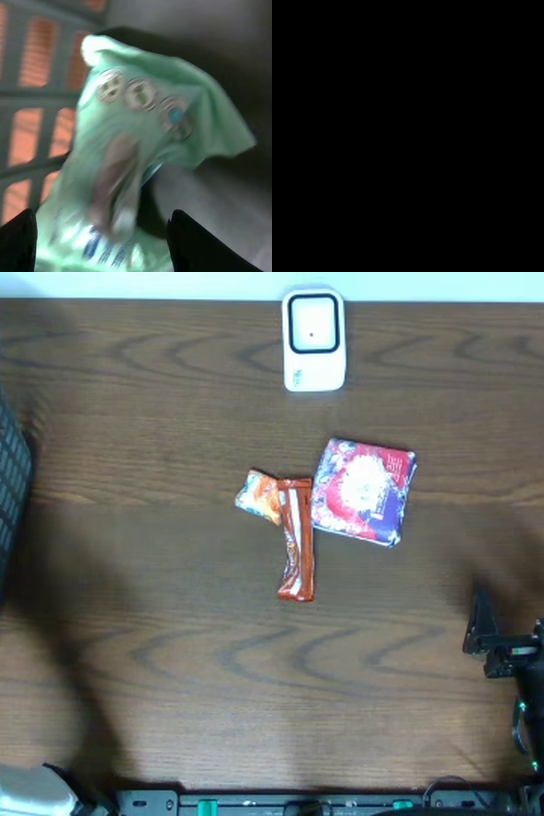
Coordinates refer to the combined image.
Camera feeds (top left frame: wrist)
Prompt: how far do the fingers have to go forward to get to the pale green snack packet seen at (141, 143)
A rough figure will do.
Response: 0.02m.

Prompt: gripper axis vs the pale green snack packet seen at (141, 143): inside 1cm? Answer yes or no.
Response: No.

